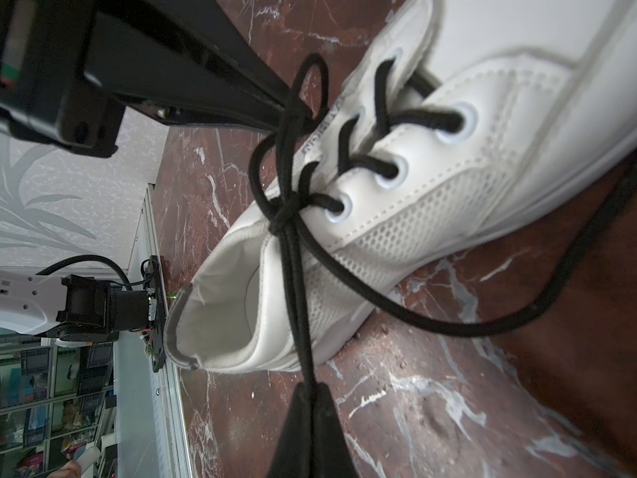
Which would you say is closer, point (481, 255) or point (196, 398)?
point (481, 255)

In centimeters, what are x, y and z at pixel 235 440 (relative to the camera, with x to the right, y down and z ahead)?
(-7.7, 17.4, 24.5)

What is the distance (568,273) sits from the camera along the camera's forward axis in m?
0.094

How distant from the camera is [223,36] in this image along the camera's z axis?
9.7 cm

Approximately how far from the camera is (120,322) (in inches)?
16.51

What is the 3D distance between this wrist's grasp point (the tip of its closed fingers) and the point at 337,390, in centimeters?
7.8

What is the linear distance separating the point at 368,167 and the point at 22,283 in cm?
45.6

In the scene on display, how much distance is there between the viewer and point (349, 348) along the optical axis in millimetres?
159

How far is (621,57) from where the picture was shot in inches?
2.23

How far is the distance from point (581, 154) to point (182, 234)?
0.445m

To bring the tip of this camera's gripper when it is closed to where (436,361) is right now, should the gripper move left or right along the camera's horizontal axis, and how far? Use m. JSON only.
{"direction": "right", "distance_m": 0.058}

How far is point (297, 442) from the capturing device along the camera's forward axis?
6.6 cm

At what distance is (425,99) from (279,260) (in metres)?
0.063

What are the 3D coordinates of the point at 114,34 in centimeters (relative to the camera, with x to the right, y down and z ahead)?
(-6.6, -6.2, 8.5)

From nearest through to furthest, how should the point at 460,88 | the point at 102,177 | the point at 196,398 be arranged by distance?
the point at 460,88, the point at 196,398, the point at 102,177

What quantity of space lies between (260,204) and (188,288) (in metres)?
0.081

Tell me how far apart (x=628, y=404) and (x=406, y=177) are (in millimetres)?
91

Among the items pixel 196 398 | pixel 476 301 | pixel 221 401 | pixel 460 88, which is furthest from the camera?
pixel 196 398

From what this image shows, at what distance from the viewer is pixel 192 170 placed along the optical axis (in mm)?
402

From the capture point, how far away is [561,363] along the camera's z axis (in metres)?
0.093

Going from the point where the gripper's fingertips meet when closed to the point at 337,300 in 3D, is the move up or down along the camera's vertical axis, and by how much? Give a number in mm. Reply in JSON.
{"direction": "up", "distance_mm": 31}

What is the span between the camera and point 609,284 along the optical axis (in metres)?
0.087

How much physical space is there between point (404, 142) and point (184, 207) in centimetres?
41.3

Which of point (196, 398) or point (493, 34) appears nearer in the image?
point (493, 34)

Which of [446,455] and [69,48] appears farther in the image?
[446,455]

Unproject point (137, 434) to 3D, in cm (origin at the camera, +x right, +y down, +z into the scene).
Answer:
(-36.1, 36.4, 51.9)

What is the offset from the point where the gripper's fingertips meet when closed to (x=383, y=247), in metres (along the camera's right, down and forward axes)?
(0.024, -0.049, -0.012)
